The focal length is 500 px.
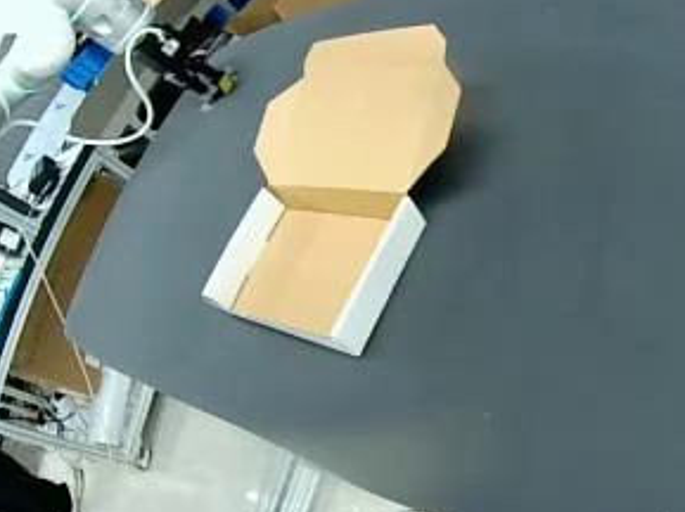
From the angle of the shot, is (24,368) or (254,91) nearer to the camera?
(254,91)

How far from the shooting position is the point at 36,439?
1328 millimetres

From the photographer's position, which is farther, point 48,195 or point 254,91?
point 48,195

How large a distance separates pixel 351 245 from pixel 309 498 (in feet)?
3.08

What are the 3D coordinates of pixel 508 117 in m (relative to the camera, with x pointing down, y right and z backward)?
(-0.145, 0.158, -0.469)

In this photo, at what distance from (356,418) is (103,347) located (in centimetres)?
49.5

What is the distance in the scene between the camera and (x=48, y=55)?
626 mm

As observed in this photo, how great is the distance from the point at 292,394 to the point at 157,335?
267 millimetres

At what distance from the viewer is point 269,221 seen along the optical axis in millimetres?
575

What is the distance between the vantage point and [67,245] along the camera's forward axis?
160.2 centimetres

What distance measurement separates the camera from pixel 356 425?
389 millimetres

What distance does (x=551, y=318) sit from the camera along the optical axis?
0.34 m

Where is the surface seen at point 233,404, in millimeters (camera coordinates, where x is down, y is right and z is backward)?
(145, -113, -482)

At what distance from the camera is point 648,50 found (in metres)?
0.42

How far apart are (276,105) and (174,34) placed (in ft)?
1.16

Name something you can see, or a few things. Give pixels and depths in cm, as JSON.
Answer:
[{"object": "box", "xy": [318, 264], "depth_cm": 50.6}]

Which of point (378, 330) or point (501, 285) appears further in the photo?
point (378, 330)

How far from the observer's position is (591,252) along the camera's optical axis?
0.35 meters
